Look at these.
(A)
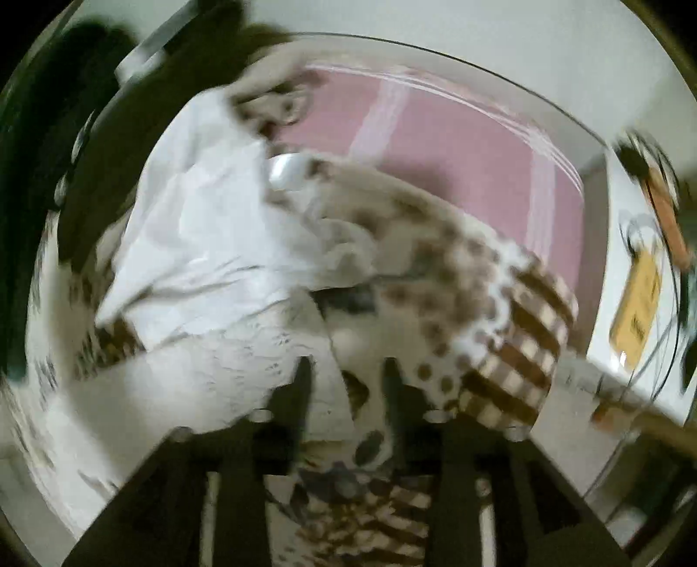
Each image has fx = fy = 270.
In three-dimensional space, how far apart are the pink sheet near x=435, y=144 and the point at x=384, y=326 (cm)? 9.4 centimeters.
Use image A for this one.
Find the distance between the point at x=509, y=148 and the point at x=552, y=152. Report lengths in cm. 3.2 centimeters.
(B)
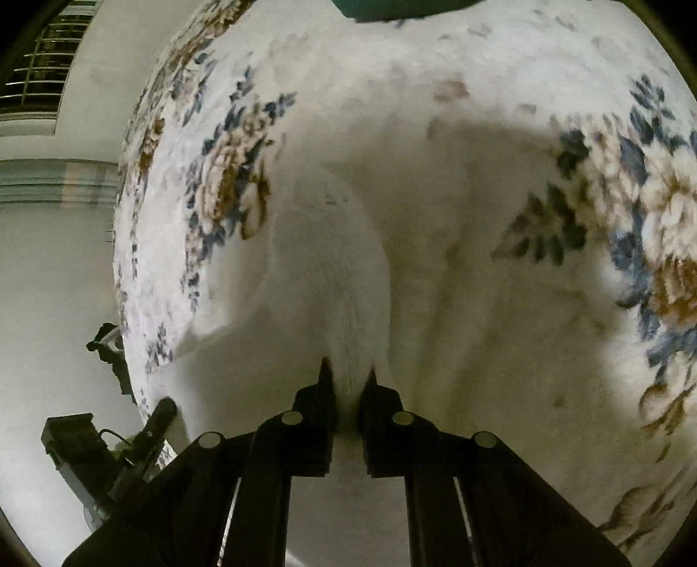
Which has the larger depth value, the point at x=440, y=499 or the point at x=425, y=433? The point at x=425, y=433.
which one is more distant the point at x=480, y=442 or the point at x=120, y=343 The point at x=120, y=343.
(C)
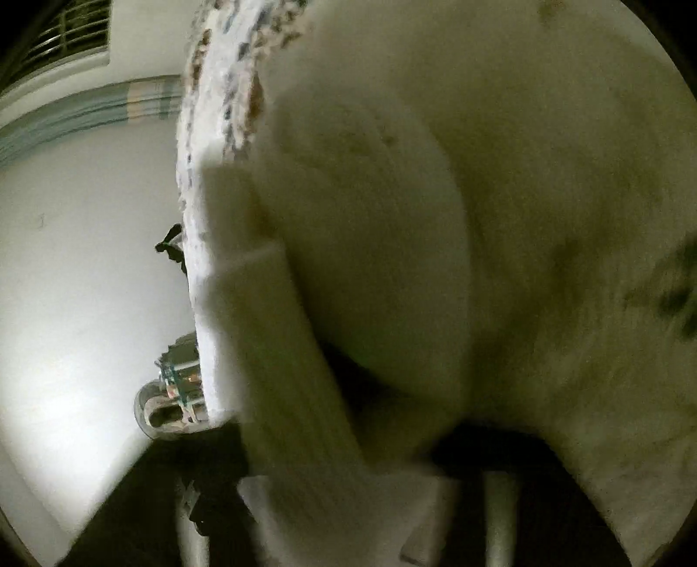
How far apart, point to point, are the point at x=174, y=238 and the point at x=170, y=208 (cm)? 23.5 centimeters.
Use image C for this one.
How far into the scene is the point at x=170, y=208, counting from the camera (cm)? 145.3 centimeters.
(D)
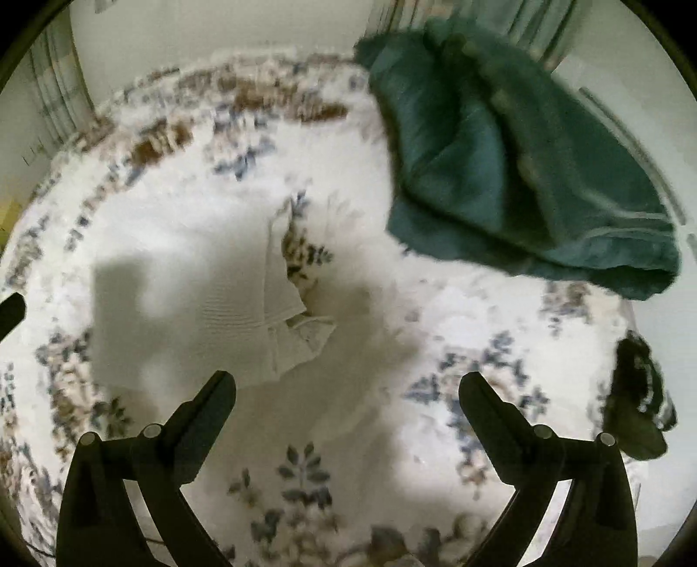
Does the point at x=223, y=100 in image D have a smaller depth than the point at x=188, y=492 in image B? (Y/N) N.
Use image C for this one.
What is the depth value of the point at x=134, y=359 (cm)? 137.4 centimeters.
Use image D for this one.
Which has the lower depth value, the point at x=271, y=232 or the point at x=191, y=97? The point at x=271, y=232.
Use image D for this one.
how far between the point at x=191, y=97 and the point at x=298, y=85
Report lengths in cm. 16.5 centimeters.
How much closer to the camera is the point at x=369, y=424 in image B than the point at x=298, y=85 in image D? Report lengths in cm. 22.2 centimeters.
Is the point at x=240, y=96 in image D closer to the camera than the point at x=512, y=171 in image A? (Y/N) N.
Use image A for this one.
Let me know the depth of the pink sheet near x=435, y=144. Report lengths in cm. 11.4 centimeters.
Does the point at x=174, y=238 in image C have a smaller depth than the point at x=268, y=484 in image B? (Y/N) N.
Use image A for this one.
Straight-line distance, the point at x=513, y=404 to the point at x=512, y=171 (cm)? 11.3 centimeters.
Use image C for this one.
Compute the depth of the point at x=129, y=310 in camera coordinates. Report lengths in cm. 134.8 centimeters.
